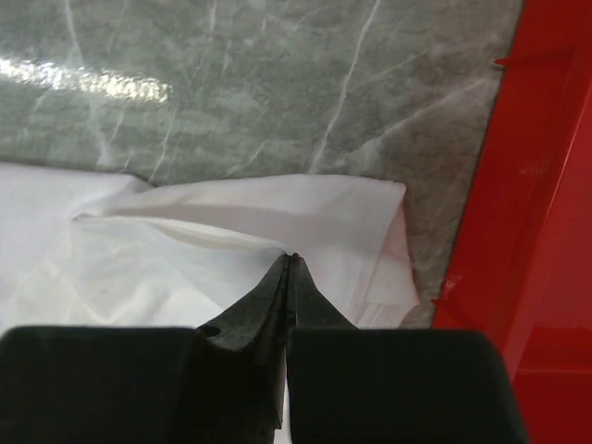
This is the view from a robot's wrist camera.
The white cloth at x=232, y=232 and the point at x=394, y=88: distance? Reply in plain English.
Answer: The direct distance between the white cloth at x=232, y=232 and the point at x=394, y=88 works out to 12.1 centimetres.
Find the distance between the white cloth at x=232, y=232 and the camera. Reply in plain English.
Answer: The camera sees the white cloth at x=232, y=232 at a depth of 20.1 centimetres.
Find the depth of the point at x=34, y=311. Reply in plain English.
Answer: The point at x=34, y=311 is at a depth of 19.1 centimetres.
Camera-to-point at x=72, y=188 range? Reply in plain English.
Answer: Seen from the camera, the point at x=72, y=188 lies at a depth of 18.3 centimetres.
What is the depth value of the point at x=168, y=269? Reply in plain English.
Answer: Measured from the camera, the point at x=168, y=269 is 20.0 centimetres away.
